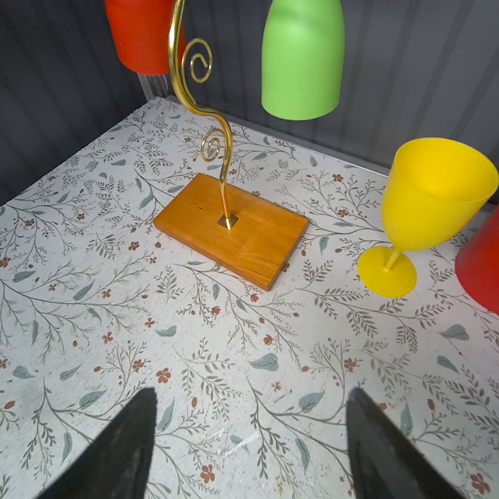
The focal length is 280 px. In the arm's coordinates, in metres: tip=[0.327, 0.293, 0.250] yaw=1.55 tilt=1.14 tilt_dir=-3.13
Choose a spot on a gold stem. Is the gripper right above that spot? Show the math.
Gold stem: at (175, 63)
Spot straight below the gripper: (265, 455)
Error right in the picture ≈ -0.061 m
Error up in the picture ≈ 0.250 m
Picture right, in the arm's axes = (cos(yaw), sin(yaw)) = (cos(1.55), sin(1.55)) = (0.021, 1.000)
Picture up, in the arm's axes = (-sin(yaw), cos(yaw)) = (-1.000, 0.021)
Move = error right × picture right + error up × picture up = -0.061 × (0.021, 1.000) + 0.250 × (-1.000, 0.021) = (-0.251, -0.056) m
Target = tip + move = (0.327, 0.293) + (-0.251, -0.056) = (0.076, 0.237) m
Length of the move = √((-0.251)² + (-0.056)²) = 0.257 m
Lined up (within 0.02 m)? 0.257 ≥ 0.02, so no
